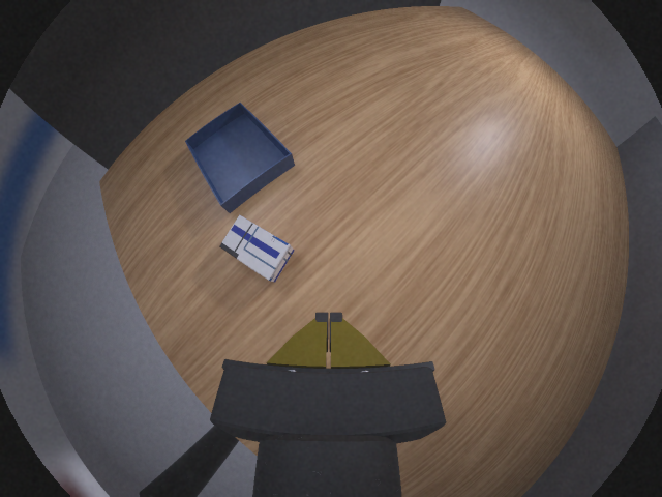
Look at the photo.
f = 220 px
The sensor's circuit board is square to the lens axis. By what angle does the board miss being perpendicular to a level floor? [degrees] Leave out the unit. 77
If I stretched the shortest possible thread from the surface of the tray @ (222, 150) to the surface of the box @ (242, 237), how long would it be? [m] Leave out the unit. 0.025
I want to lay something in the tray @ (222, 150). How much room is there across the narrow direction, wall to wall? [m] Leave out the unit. 0.093
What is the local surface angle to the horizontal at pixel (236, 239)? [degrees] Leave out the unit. 0
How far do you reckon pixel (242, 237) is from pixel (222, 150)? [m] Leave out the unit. 0.147
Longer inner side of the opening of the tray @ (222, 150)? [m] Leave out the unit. 0.136
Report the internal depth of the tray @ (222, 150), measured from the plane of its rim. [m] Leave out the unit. 0.022
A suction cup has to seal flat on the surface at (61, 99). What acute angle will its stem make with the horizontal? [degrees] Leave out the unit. 0
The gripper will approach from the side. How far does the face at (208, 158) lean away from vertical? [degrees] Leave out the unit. 90
